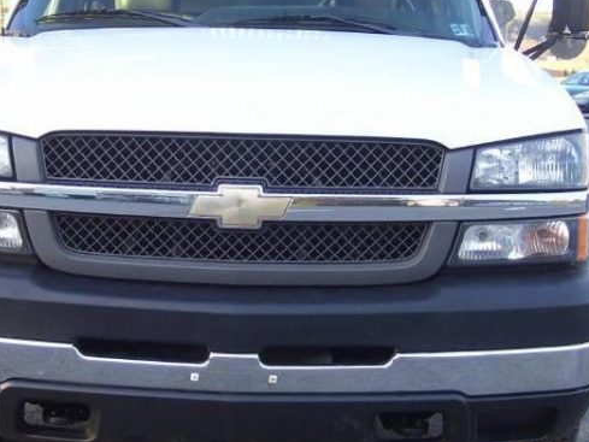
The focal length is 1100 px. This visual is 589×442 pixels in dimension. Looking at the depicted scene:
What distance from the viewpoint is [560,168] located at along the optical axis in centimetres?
325

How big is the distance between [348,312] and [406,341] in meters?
0.17

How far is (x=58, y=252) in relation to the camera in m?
3.06

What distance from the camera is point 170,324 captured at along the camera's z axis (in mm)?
2941

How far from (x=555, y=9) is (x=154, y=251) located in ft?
8.82

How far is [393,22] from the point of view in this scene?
4348mm

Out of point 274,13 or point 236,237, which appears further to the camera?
point 274,13

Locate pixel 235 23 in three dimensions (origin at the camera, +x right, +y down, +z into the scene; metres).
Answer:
(-0.22, -0.75, 4.15)

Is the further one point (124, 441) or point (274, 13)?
point (274, 13)

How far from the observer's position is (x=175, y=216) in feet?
9.97

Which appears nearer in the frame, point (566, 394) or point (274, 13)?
point (566, 394)

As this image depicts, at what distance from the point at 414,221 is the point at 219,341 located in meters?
0.65

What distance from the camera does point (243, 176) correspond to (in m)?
3.07

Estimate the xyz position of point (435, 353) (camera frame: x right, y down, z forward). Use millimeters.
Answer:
(376, 355, 3021)

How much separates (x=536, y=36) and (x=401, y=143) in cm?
239

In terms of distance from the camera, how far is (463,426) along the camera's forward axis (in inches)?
122

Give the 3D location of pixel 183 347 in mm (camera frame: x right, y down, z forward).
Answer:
(-300, 342, 2984)

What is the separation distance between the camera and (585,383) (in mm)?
3206

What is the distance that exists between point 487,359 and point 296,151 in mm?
766

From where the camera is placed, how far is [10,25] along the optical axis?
4.37 meters

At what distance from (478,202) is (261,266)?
25.0 inches
